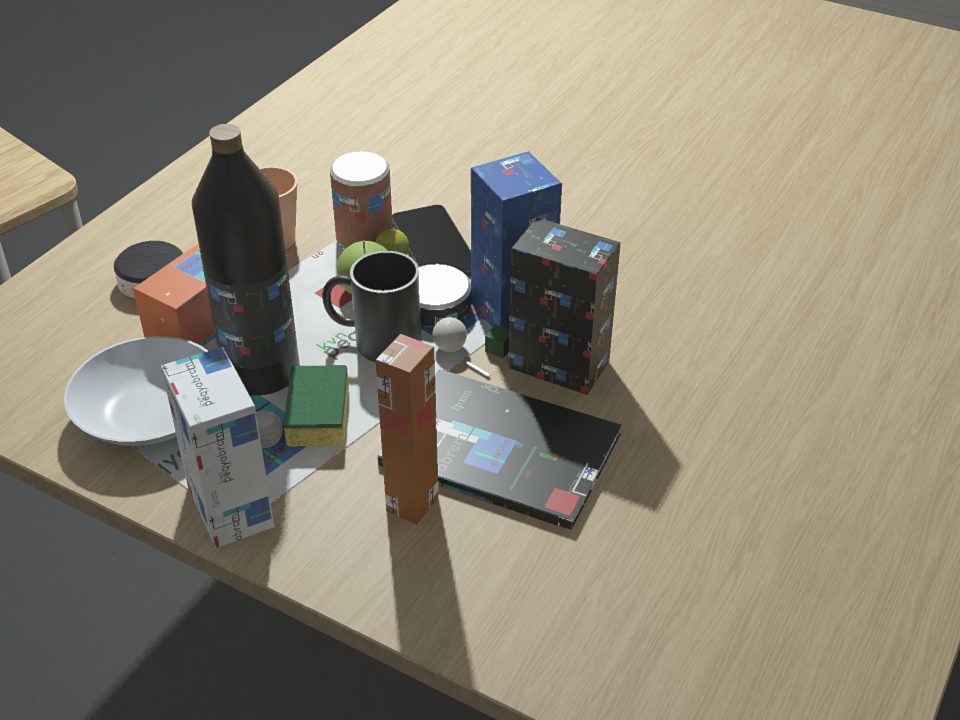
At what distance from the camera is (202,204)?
4.058 ft

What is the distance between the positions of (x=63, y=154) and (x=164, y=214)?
1579mm

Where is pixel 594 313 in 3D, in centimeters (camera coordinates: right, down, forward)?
(12.1, -4.9, 131.2)

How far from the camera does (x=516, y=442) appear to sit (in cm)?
131.3

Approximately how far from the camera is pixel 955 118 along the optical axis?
1.840 metres

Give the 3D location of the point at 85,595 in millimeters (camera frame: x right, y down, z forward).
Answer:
(-653, 390, 2057)

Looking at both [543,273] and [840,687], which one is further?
[543,273]

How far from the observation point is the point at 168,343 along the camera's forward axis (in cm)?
140.0

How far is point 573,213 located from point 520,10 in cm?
60.1

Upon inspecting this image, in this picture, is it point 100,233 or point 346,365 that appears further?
point 100,233

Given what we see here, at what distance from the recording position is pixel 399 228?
1613 millimetres

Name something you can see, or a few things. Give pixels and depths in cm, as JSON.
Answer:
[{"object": "ball", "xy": [449, 334], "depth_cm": 141.4}, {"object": "box", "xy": [562, 304], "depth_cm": 132.3}]

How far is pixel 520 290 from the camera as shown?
1340mm

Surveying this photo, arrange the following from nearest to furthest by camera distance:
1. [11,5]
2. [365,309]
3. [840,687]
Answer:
[840,687]
[365,309]
[11,5]

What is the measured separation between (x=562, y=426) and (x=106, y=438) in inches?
18.72

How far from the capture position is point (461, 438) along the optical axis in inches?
51.85

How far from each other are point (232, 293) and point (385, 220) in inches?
12.76

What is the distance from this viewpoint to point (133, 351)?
139.8 centimetres
